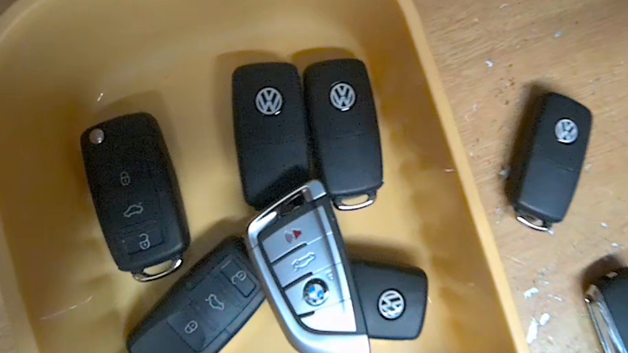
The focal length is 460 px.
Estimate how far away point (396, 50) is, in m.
0.205
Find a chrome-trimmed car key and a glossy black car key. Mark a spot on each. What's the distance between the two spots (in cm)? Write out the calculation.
Chrome-trimmed car key: at (294, 240), depth ≈ 20.3 cm
Glossy black car key: at (267, 108), depth ≈ 21.5 cm
Offset in the image plane ≈ 5.7 cm
Depth offset = 21.5 − 20.3 = 1.2 cm
Distance = √(offset in the image plane² + depth offset²) = √(5.7² + 1.2²) = 5.8 cm
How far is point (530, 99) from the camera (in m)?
0.267
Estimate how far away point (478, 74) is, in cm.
26.1
